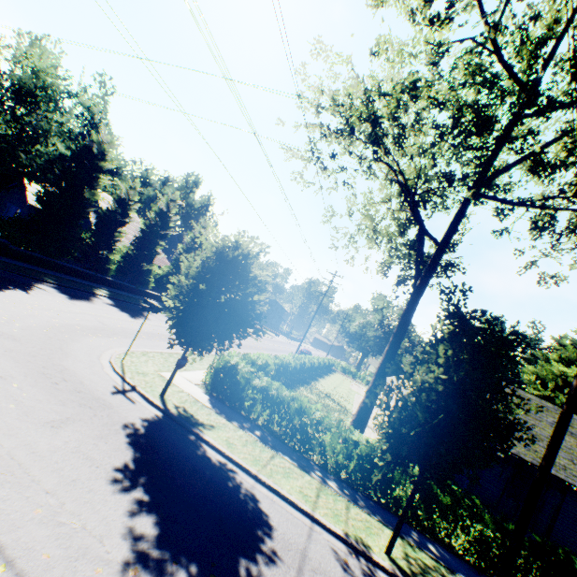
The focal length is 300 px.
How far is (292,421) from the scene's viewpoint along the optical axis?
37.6ft

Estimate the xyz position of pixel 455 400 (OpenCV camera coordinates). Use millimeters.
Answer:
(4036, 2715, 7198)

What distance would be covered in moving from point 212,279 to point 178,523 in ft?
20.8

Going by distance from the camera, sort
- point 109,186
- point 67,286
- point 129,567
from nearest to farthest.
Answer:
point 129,567
point 67,286
point 109,186

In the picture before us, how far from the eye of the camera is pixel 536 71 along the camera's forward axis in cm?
1093

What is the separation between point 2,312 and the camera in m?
10.5

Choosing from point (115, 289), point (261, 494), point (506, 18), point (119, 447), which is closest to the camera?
point (119, 447)

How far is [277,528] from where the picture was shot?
6744 millimetres

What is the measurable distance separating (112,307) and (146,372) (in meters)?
10.4

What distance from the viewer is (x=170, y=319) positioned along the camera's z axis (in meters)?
10.1

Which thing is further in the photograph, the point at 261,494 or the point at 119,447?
the point at 261,494

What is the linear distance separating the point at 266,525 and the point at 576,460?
22115 millimetres

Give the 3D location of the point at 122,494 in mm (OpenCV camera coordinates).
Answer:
(-3130, 3873, 5551)

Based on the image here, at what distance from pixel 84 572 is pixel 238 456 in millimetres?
5091

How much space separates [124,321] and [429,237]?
1725 centimetres

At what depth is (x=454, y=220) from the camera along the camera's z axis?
13.5 m

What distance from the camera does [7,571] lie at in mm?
3595

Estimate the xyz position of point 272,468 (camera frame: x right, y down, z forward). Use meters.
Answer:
(-0.49, 5.52, 9.06)

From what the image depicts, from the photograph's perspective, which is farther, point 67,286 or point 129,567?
point 67,286

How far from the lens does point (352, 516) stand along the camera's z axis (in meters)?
8.64

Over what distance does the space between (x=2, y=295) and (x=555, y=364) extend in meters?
62.8

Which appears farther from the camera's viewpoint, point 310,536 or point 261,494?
point 261,494

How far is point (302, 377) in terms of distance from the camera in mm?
30793
